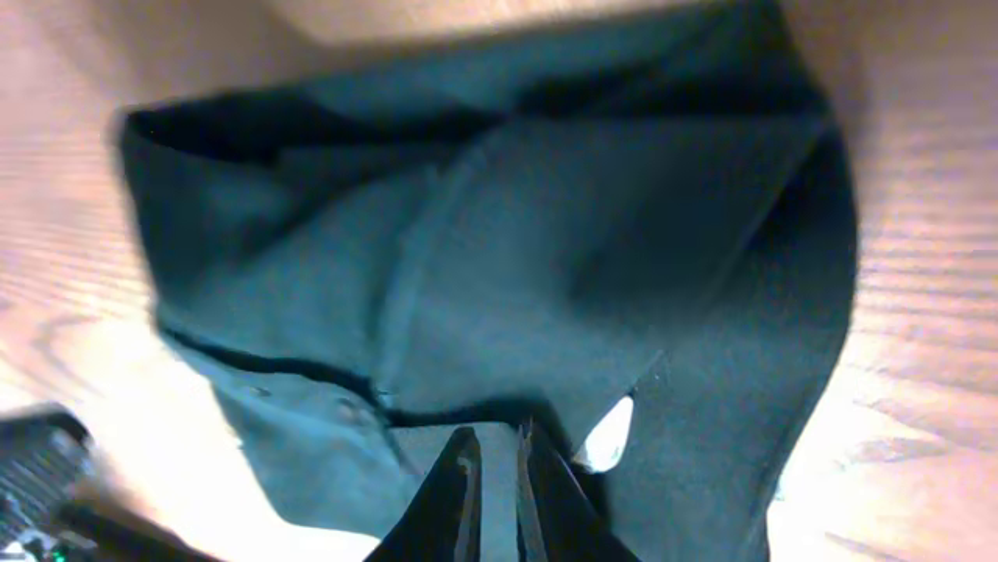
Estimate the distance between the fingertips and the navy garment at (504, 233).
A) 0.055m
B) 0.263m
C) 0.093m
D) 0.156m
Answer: A) 0.055m
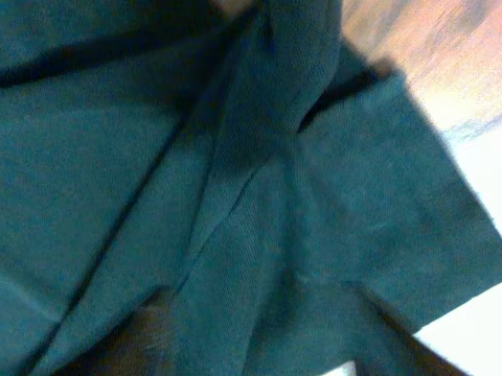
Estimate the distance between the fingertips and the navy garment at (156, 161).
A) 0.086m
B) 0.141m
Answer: A) 0.086m
